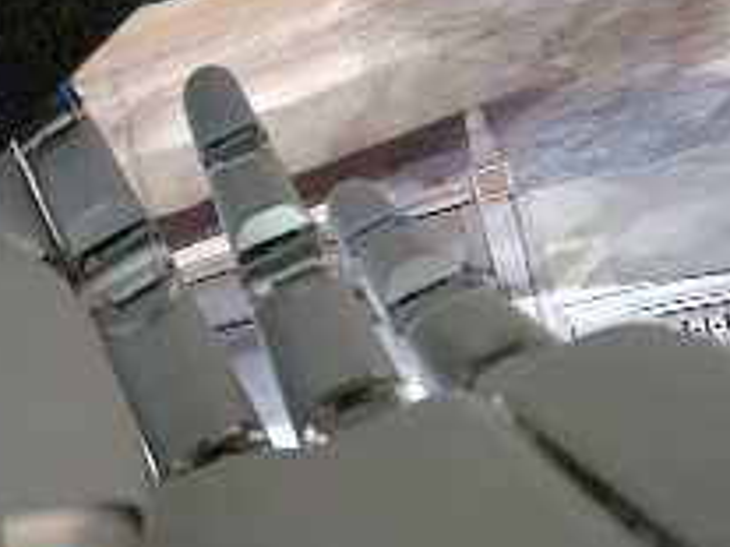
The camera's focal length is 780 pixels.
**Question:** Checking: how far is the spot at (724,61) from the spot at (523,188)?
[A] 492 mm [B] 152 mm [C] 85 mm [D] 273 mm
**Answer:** [B]

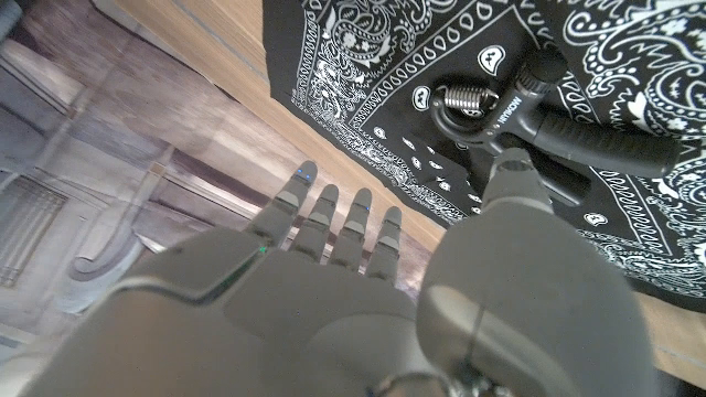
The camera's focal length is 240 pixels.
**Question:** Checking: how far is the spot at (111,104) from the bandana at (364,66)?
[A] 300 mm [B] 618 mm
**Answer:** [B]

